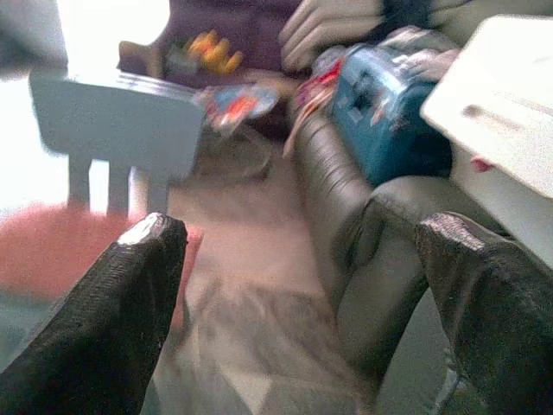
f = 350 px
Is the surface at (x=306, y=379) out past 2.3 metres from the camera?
No.
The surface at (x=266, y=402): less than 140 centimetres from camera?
Yes.
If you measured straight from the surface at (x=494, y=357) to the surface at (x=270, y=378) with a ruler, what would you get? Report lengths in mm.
932 millimetres.
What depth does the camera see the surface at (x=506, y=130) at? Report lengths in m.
0.517 metres.
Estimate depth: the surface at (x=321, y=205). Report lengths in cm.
102.1 centimetres.
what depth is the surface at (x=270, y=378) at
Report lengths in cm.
90.0 centimetres.
